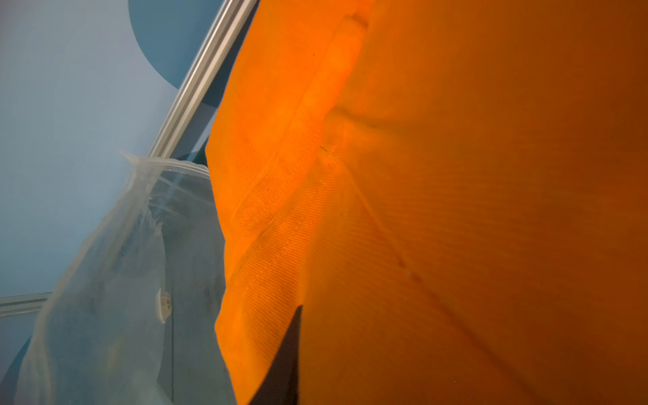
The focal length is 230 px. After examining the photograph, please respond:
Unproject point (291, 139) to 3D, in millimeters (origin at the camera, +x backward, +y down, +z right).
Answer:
(-132, -30, -19)

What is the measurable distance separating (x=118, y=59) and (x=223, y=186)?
36.0 cm

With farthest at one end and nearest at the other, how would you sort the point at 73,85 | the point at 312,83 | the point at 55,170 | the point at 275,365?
the point at 55,170, the point at 73,85, the point at 312,83, the point at 275,365

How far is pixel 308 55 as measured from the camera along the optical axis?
132 mm

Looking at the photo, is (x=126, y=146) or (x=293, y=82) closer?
(x=293, y=82)

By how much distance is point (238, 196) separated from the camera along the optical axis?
0.160m

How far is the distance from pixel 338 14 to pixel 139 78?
17.08 inches

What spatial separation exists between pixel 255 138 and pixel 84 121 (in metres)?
0.453

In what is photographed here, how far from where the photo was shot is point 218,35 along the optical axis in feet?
1.164

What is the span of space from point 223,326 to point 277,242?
0.059 meters

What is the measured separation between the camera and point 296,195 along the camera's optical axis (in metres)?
0.120

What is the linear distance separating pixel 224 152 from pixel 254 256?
0.108 meters

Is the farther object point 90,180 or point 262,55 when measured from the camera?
point 90,180

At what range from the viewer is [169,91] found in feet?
1.395

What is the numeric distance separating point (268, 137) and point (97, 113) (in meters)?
0.451

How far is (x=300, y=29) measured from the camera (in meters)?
0.138

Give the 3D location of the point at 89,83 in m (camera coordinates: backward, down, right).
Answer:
(-0.368, -0.168, -0.381)

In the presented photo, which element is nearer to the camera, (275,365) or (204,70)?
(275,365)

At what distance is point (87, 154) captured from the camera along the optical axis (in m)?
0.444

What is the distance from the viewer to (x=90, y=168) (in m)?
0.465

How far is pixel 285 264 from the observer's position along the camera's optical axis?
0.368 feet

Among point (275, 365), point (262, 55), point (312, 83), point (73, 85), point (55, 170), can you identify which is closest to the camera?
point (275, 365)

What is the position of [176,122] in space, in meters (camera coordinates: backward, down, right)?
(-0.426, -0.126, -0.277)
